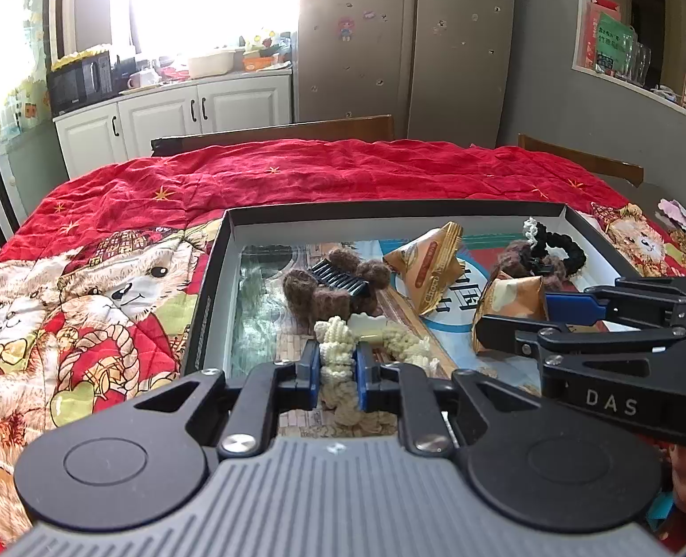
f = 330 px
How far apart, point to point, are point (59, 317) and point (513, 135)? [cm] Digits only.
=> 164.6
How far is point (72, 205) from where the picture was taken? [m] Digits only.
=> 0.317
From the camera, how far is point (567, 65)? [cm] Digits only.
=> 84.6
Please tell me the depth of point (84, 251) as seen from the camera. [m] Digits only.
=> 0.244
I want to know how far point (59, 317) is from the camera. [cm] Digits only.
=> 18.7
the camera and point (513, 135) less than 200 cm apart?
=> yes
